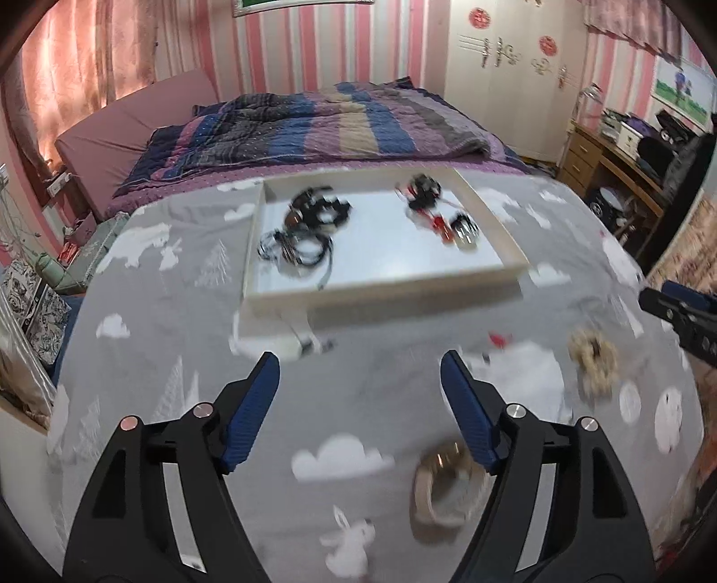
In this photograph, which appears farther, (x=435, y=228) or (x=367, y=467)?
(x=435, y=228)

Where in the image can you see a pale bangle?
[448,489]

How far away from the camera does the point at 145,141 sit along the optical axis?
1209mm

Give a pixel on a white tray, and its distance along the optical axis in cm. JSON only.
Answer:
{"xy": [386, 294], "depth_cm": 29.1}

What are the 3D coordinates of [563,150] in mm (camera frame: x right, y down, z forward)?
(2165, -1424, 2061)

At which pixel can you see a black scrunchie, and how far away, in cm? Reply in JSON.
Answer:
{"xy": [325, 211], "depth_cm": 39.7}

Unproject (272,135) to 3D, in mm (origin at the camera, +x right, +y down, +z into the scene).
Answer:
(-437, -761, 1209)

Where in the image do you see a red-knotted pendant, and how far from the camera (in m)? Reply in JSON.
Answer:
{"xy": [441, 227], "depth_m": 0.374}

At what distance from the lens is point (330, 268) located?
32.7 centimetres

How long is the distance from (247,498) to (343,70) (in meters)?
3.052

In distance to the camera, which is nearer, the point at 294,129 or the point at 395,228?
the point at 395,228

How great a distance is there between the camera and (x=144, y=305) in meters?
0.282

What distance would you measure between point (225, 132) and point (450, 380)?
1758 millimetres

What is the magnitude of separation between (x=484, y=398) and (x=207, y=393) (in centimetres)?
24.3

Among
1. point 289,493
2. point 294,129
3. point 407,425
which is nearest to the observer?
point 289,493

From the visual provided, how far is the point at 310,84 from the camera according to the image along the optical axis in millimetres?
2236

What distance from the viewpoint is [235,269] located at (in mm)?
325

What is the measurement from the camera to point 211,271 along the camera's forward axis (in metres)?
0.323

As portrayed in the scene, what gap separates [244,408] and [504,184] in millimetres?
583

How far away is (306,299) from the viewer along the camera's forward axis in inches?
10.85

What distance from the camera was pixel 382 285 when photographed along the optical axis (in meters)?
0.278
